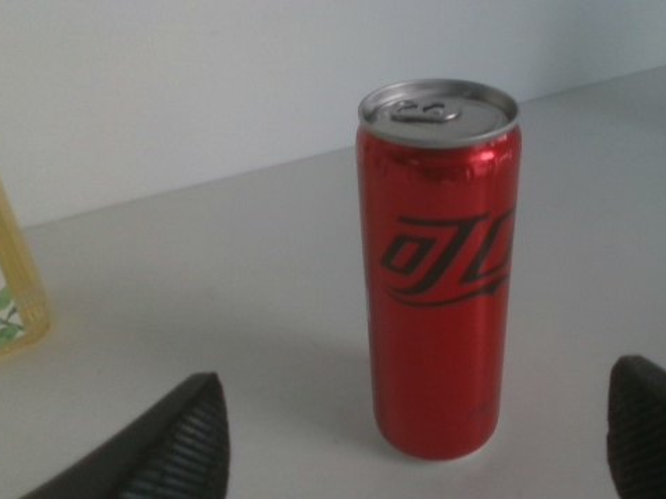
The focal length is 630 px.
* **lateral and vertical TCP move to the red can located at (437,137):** right 0.006 m, then up 0.037 m
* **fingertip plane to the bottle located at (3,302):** 0.196 m
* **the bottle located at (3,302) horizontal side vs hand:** left
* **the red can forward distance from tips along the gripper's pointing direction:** 0.081 m
